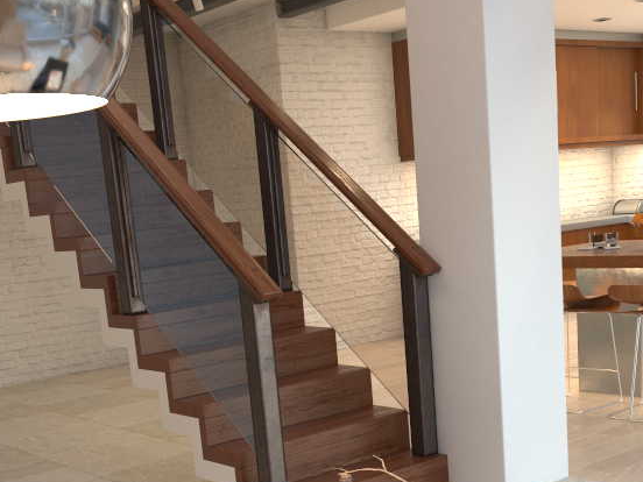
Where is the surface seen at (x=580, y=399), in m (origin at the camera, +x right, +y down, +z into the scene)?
(1.64, 1.00, 6.38)

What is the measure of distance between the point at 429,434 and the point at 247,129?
1.94 meters

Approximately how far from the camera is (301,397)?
4774mm

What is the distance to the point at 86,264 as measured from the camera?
520 cm

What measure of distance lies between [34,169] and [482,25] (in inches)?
100

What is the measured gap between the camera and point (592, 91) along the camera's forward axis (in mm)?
11126

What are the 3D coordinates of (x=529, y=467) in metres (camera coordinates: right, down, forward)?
(0.95, 1.02, 4.52)

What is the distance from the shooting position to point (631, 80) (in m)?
11.6

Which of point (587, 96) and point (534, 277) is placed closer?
point (534, 277)

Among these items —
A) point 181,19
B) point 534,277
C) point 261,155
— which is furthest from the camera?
point 181,19

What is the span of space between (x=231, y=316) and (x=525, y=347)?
4.32 ft

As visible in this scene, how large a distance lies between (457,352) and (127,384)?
14.9 ft

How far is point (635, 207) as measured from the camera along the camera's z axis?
37.9 ft

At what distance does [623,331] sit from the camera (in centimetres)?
637

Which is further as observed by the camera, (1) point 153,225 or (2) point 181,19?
(2) point 181,19

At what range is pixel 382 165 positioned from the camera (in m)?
9.81

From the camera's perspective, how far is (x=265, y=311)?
411cm

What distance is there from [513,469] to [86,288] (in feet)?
7.56

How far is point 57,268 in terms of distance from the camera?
540 centimetres

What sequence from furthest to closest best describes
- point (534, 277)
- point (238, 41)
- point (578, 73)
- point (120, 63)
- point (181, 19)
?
point (578, 73) > point (238, 41) > point (181, 19) > point (534, 277) > point (120, 63)

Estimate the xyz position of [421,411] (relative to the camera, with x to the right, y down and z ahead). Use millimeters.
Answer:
(464, 786, 4666)

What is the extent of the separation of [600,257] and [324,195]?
185cm

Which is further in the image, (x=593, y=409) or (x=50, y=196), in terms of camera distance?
(x=593, y=409)
